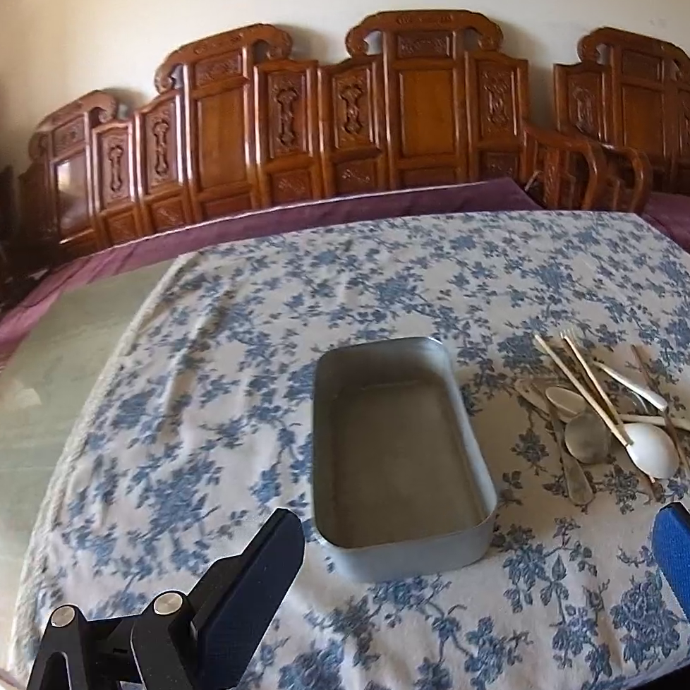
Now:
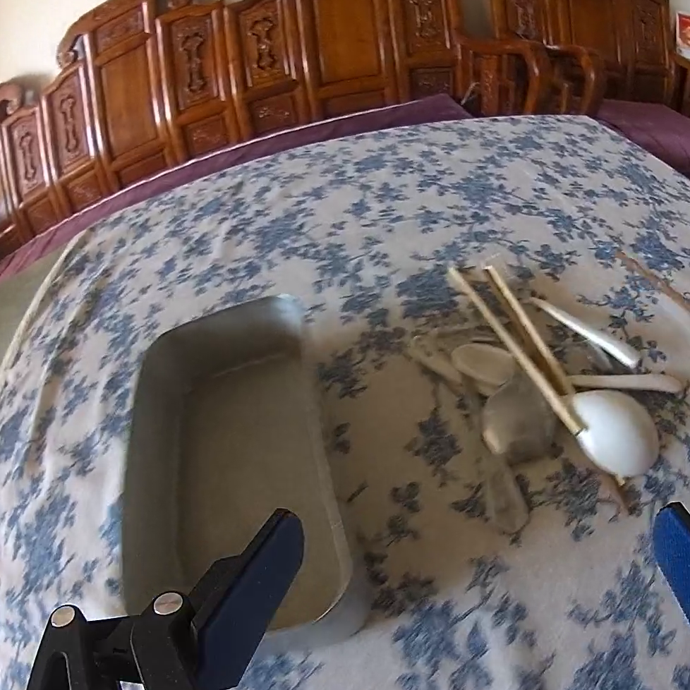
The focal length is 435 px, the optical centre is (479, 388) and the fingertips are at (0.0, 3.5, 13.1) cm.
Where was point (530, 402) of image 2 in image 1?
[595, 427]
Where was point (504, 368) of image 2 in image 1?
[578, 404]
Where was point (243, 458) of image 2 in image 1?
[392, 448]
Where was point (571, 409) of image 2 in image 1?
[621, 432]
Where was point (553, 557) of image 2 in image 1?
[608, 521]
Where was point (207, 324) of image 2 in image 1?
[369, 351]
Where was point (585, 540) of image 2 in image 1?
[629, 514]
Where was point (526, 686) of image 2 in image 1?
[591, 599]
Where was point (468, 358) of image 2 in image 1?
[554, 396]
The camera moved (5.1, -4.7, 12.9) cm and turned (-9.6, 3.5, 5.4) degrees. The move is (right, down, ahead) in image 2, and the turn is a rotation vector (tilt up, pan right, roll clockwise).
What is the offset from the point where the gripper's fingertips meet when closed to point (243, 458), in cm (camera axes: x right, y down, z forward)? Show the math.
Same point in image 1: (392, 448)
Lens distortion: too large to triangulate
Depth by eye ≈ 24.5 cm
Right of the camera ≈ -15.0 cm
Down from the camera ≈ 4.5 cm
From the fingertips = (right, down, depth) − fingertips = (-15.0, 4.5, 24.5) − (0.0, 3.5, 13.1) = (-15.0, 1.0, 11.4) cm
Between the fingers? no
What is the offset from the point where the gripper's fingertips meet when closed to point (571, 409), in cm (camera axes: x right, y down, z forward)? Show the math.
Same point in image 1: (621, 432)
Lens distortion: small
With the camera's turn undone = (621, 432) rotated by (9.6, -3.5, -5.4) degrees = (592, 347)
Disparity in y = 347 − 409 = -62 px
Pixels from centre = 347 − 388 = -41 px
Depth = (focal length × move down − pixels from centre × move ahead) / disparity = (435 × (-4.7) − (-41) × 12.9) / (-62) = (-2044.5 − (-528.9)) / (-62) = -1515.6 / (-62) = 24.4 cm
Right of the camera = (x − centre x) × depth / focal length = (571 − 479) × 24.4 / 435 = 5.2 cm
Down from the camera = (y − centre y) × depth / focal length = (409 − 388) × 24.4 / 435 = 1.2 cm
From the fingertips = (right, down, depth) − fingertips = (5.2, 1.2, 24.4) − (0.0, 3.5, 13.1) = (5.2, -2.3, 11.3) cm
Between the fingers? no
